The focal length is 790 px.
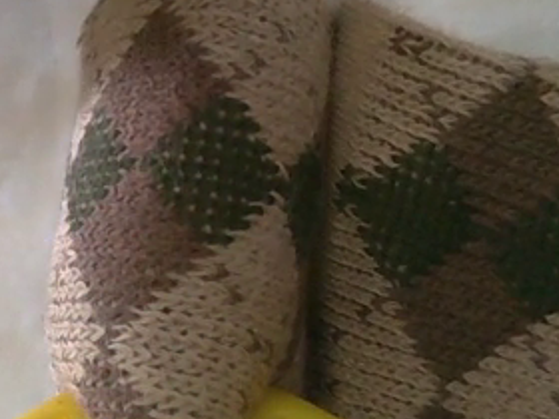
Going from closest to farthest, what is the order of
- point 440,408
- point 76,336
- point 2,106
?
1. point 76,336
2. point 440,408
3. point 2,106

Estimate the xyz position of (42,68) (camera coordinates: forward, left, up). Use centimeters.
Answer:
(15.1, 4.7, 2.8)

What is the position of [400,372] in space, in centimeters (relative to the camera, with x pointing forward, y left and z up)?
(10.7, -1.5, -2.1)

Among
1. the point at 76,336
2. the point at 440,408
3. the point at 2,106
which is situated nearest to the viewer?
the point at 76,336

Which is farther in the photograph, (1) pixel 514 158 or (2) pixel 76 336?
(1) pixel 514 158

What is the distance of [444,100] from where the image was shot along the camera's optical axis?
11.5 centimetres

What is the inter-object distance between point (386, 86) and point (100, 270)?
5.4 cm

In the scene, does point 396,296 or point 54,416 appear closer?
point 54,416

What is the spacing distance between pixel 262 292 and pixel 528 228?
42 mm

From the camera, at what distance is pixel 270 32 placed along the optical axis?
9.2 centimetres

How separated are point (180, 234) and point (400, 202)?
4.1 cm

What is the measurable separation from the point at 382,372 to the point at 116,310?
1.63 inches

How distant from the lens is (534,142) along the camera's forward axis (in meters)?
0.112

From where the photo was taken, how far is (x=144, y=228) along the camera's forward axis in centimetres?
8.3

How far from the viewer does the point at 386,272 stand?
0.112 metres

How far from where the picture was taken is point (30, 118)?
0.147 metres

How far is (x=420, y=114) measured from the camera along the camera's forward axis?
115 millimetres

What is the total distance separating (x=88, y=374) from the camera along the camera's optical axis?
80 millimetres

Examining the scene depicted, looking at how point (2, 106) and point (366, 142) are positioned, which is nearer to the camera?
point (366, 142)

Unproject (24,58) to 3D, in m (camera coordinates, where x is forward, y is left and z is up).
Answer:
(0.153, 0.052, 0.031)

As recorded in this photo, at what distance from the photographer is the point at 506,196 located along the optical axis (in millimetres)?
111

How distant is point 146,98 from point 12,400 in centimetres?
6.4
